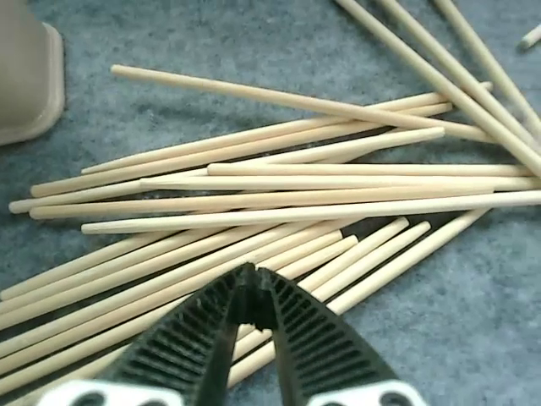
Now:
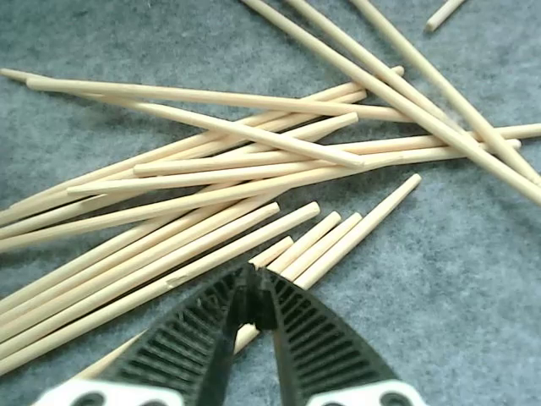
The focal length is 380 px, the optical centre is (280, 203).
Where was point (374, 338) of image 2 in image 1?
[431, 355]
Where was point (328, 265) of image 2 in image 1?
[393, 273]
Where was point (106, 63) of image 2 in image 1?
[188, 39]
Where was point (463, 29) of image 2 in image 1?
out of view
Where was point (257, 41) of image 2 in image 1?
[341, 36]
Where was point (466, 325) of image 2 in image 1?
[529, 356]
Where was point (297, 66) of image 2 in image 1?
[380, 67]
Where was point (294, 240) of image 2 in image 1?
[358, 240]
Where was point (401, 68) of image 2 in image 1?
[490, 84]
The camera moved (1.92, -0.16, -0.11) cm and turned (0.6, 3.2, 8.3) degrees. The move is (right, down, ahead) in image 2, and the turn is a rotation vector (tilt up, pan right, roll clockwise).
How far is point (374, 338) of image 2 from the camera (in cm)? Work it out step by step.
Match in image 1: (431, 355)
Lens distortion: small
Without the rotation = (431, 355) rotated by (-0.6, -3.2, -8.3) degrees = (428, 335)
Shift in x = 428 − 374 = 54 px
Pixels from centre = 428 − 280 = 148 px
Depth = (focal length × move right − pixels from centre × move ahead) / shift = (380 × 1.92 − 148 × (-0.11)) / 54 = (729.6 − (-16.28)) / 54 = 745.88 / 54 = 13.8 cm
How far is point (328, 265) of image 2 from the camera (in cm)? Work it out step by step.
Match in image 1: (393, 273)
Lens distortion: small
Without the rotation = (393, 273) rotated by (-0.6, -3.2, -8.3) degrees = (380, 261)
Shift in x = 380 − 328 = 52 px
Pixels from centre = 380 − 280 = 100 px
Depth = (focal length × move right − pixels from centre × move ahead) / shift = (380 × 1.92 − 100 × (-0.11)) / 52 = (729.6 − (-11)) / 52 = 740.6 / 52 = 14.2 cm
